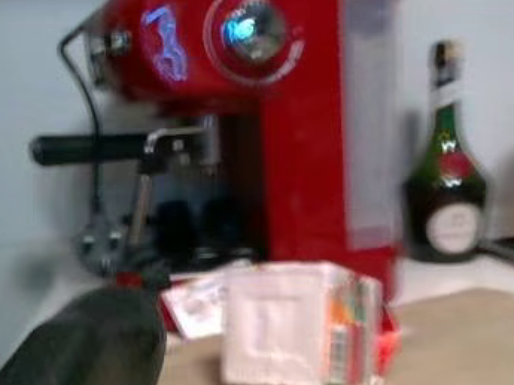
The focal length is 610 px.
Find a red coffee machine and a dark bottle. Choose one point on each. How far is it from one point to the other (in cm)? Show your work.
Red coffee machine: at (268, 67), depth: about 47.1 cm
Dark bottle: at (444, 191), depth: about 65.4 cm
Gap across the image: about 19.4 cm
Depth gap = 65.4 - 47.1 = 18.3 cm
Straight-line distance = sqrt(gap across the image^2 + depth gap^2) = sqrt(19.4^2 + 18.3^2) = 26.7 cm
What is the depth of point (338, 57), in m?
0.485
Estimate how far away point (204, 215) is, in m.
0.649
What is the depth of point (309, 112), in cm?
48.8
